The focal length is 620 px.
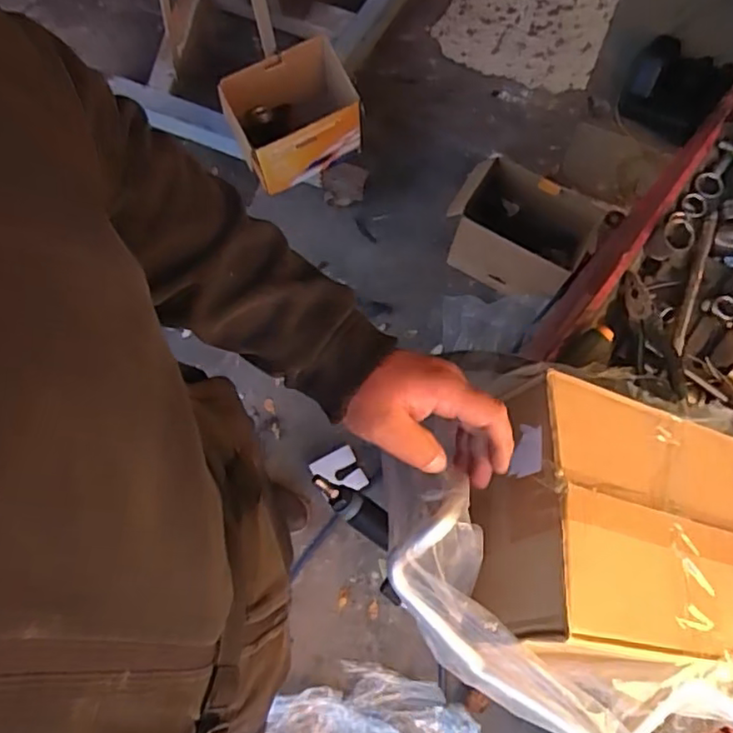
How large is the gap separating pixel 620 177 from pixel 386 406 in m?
1.429

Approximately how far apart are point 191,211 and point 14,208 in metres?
0.188

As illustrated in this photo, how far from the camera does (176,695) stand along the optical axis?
0.319 meters

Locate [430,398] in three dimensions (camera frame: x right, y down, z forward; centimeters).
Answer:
(4.7, 2.4, 46.2)

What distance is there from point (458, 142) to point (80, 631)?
1643 millimetres

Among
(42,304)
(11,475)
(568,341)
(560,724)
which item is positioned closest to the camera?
(11,475)

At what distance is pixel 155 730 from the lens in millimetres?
307

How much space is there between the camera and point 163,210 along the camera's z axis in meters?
0.430

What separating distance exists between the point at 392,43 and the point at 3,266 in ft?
5.595

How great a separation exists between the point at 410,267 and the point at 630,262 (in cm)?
91.4

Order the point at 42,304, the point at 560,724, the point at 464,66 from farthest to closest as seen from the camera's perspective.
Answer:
the point at 464,66, the point at 560,724, the point at 42,304

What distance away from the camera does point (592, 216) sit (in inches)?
57.45

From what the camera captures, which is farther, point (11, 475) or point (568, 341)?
point (568, 341)

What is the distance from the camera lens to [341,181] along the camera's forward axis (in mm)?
1492

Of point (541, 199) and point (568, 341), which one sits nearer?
point (568, 341)

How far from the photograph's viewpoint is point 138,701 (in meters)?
0.293

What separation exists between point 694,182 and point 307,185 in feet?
3.224

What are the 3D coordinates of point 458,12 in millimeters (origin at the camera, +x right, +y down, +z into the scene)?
(258, -989, 1745)

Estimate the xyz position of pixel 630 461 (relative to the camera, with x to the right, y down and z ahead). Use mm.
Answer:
(225, 80, 530)

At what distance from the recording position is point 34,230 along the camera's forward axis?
25.5cm

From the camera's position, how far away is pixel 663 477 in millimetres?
545

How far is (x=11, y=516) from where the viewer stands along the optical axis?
220 millimetres

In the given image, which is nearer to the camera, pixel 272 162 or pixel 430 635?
pixel 430 635
